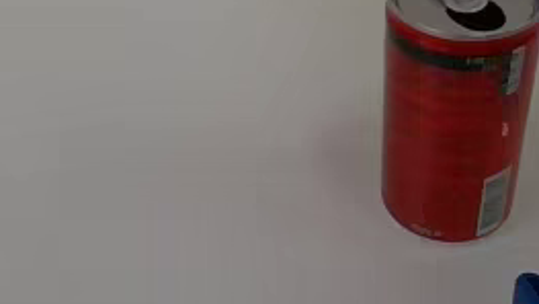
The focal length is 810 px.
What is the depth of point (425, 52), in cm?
26.1
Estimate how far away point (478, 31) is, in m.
0.255
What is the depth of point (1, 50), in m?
0.449
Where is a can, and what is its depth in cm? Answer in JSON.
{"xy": [460, 60], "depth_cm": 25.8}
